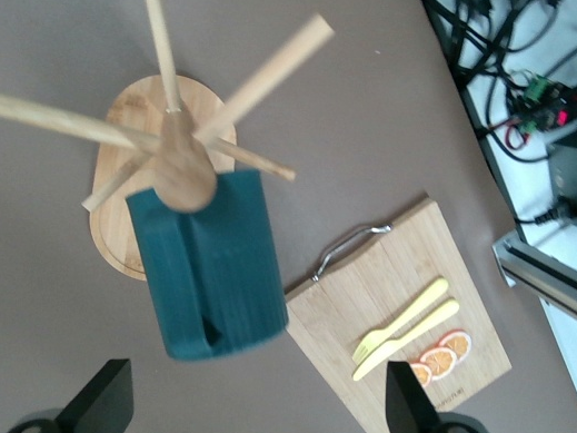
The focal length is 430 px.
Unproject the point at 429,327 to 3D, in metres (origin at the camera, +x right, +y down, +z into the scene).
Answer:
(0.190, 0.150, 0.578)

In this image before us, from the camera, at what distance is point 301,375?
578 millimetres

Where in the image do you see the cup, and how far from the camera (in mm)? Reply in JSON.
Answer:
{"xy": [215, 268], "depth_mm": 216}

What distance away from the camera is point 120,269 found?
458 mm

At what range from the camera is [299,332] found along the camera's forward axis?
1.750ft

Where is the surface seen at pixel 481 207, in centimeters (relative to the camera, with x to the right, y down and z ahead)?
(25.1, -1.1, 55.9)

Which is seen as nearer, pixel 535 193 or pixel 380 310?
pixel 380 310

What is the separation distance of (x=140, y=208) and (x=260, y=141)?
0.26 meters

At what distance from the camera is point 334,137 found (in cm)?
48.2

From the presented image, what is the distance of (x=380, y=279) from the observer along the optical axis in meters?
0.54

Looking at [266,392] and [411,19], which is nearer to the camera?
[411,19]

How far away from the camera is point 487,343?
2.043ft

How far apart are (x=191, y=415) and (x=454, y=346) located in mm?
370

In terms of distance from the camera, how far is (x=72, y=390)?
1.637 ft

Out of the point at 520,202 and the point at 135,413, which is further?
the point at 520,202

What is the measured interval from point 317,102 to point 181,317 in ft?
1.03

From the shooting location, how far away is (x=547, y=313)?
663 mm

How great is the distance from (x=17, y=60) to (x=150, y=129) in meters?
0.13
